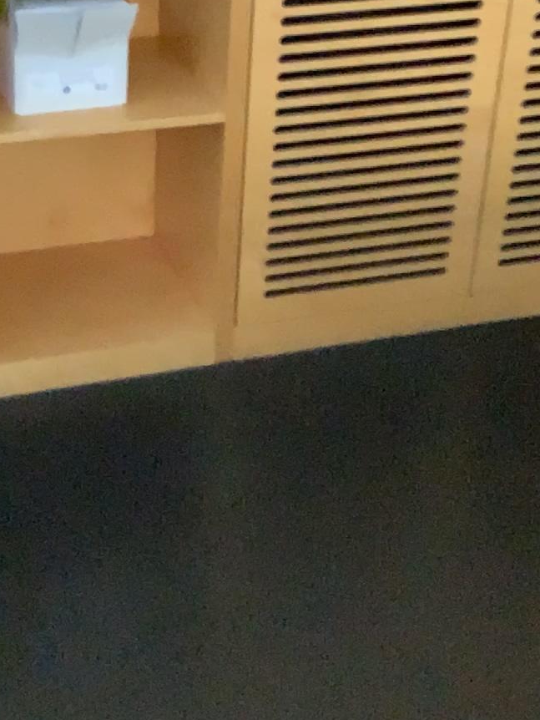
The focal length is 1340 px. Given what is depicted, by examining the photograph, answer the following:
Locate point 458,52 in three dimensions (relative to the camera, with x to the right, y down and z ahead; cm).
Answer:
(37, -60, 262)

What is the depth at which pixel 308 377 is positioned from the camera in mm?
2759

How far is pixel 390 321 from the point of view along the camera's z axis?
9.48ft

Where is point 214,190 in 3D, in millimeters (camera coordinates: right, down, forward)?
(-108, -337, 2672)

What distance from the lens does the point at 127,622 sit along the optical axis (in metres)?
2.16

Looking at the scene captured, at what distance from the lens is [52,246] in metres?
2.98

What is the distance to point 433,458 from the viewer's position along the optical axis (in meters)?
2.56

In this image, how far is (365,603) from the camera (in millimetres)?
2228

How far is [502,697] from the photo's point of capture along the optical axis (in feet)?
6.88

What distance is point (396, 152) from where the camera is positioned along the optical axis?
2698 millimetres

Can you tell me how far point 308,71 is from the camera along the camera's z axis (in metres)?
2.54

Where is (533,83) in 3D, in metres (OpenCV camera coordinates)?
(0.53, -0.56, 2.73)
